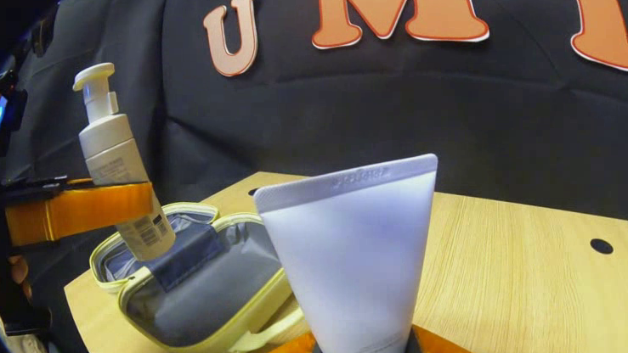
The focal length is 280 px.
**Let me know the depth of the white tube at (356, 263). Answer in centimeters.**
Estimated at 7.6 centimeters.

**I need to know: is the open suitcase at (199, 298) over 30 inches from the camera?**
no

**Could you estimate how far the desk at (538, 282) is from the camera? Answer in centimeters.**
The desk at (538, 282) sits about 27.3 centimeters away.

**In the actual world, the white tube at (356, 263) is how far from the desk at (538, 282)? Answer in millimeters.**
Close to 381 millimeters.

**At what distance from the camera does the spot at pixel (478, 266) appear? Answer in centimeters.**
Approximately 33.9 centimeters.

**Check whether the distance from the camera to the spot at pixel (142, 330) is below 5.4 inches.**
no

